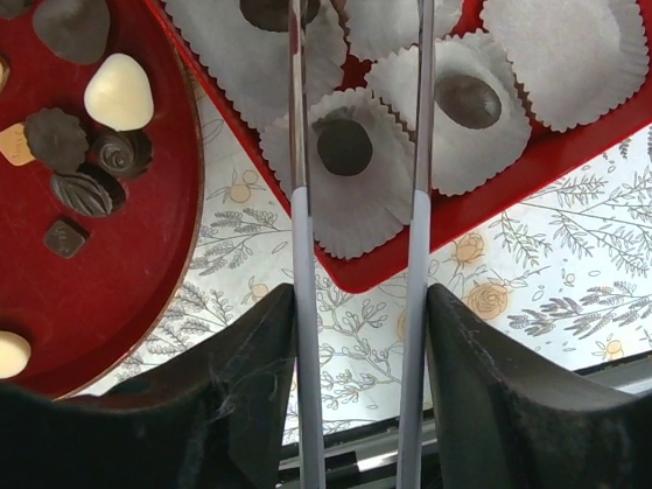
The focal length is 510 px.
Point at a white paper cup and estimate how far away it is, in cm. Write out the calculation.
Location: (562, 18)
Edges: (515, 70), (638, 9)
Size in the image = √((638 − 515)² + (70 − 9)²) = 137 px
Physical size ≈ 6.9 cm
Depth = focal length × physical size ÷ size in the image = 510 × 6.9 ÷ 137 = 25.7 cm
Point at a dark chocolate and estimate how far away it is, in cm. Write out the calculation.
Location: (71, 20)
Edges: (45, 43), (108, 11)
Size in the image = √((108 − 45)² + (43 − 11)²) = 71 px
Physical size ≈ 3.2 cm
Depth = focal length × physical size ÷ size in the image = 510 × 3.2 ÷ 71 = 23.0 cm
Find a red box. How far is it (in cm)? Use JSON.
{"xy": [559, 152], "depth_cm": 26.4}
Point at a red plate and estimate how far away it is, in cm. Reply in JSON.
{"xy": [81, 304], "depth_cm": 28.7}
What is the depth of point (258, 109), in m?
0.245
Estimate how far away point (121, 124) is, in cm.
24.1
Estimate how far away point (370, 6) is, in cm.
24.0
